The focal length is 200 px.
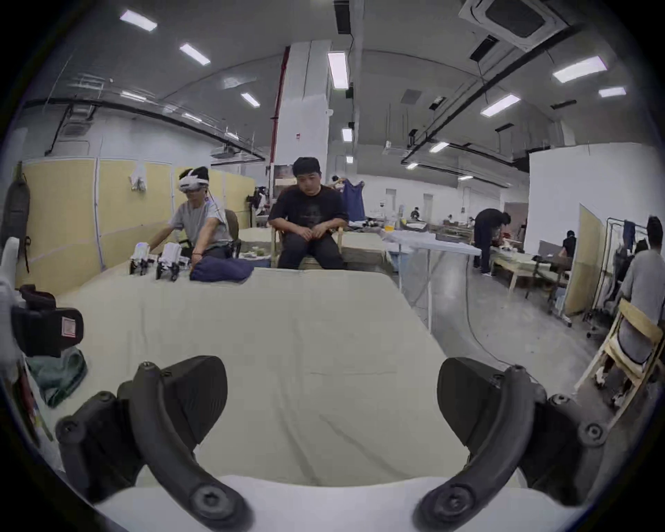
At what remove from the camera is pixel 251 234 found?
2.292 meters

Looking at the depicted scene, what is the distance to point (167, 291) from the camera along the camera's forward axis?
2.219 ft

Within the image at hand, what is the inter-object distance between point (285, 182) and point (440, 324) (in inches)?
139.79

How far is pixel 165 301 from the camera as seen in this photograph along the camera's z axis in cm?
59.4

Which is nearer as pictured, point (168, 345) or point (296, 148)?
point (168, 345)

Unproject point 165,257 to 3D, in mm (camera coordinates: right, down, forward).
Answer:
(-897, -47, 807)

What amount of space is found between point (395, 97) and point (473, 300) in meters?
7.153

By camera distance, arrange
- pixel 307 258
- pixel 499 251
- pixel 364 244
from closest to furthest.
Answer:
pixel 307 258, pixel 364 244, pixel 499 251

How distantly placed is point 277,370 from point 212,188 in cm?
282.2

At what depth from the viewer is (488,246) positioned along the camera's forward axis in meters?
2.781

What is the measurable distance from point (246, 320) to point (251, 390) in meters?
0.279

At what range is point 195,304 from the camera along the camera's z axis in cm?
61.4

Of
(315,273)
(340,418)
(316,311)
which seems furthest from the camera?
(315,273)

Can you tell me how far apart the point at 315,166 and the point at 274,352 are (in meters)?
1.206

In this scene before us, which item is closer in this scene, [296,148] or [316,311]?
[316,311]

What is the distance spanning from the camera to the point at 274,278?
925 mm

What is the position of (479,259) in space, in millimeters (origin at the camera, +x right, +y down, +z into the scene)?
(2776, -128, 3074)

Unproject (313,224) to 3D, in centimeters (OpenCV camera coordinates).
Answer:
(-14.5, -32.7, 150.7)

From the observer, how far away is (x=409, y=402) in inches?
12.43

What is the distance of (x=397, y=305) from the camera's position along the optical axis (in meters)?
0.726

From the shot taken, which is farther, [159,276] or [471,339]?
[471,339]

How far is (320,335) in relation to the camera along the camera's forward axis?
1.753 feet

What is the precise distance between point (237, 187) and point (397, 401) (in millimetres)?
3473
